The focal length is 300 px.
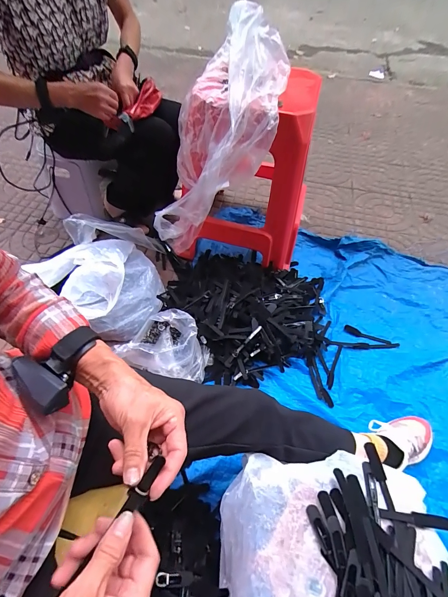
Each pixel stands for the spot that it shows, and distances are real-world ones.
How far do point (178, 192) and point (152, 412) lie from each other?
1.070 m

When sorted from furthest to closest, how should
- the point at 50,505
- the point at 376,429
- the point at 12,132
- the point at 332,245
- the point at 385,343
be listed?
1. the point at 12,132
2. the point at 332,245
3. the point at 385,343
4. the point at 376,429
5. the point at 50,505

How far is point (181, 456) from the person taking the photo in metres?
0.283

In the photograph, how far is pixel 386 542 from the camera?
0.431m

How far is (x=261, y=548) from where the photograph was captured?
1.381 ft

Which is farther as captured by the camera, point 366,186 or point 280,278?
point 366,186

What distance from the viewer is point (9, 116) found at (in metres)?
1.444

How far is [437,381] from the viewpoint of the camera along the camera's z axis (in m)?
0.869

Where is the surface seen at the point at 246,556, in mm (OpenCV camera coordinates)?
(31, 363, 421)

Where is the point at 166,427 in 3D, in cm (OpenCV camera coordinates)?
(-5.8, 13.0, 29.8)

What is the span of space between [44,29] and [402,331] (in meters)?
1.275

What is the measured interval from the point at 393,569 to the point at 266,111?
851 mm

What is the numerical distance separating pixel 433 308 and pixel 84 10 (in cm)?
134.8

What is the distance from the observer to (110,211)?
1.098 meters

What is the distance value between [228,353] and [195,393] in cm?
33.8

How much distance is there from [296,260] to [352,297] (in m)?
0.234

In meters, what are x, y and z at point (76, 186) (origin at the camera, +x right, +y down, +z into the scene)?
(-0.513, -0.389, 1.021)

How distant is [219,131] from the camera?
0.716 meters

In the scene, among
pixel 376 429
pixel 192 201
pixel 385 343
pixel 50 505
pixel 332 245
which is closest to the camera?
pixel 50 505

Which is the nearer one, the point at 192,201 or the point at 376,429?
the point at 376,429

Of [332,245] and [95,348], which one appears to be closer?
[95,348]

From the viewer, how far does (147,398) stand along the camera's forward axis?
11.89 inches

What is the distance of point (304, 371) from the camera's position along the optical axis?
33.75 inches
